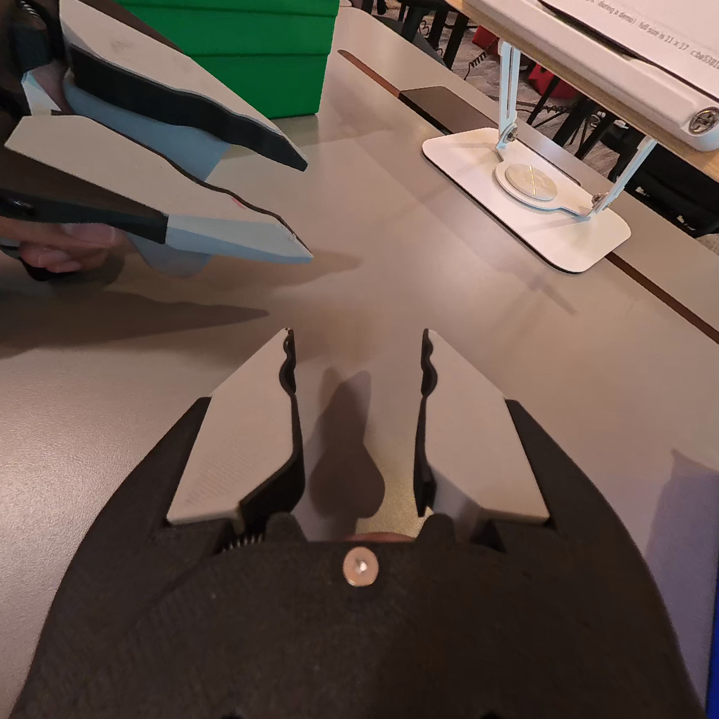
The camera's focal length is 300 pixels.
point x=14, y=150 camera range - 8.7 centimeters
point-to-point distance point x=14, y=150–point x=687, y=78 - 31.8 centimeters
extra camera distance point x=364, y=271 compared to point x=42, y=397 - 8.7 centimeters
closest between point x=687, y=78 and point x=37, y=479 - point x=37, y=479
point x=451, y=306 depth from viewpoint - 23.4 centimeters
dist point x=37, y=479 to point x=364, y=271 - 21.2 centimeters
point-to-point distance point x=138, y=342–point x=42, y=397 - 4.6 centimeters
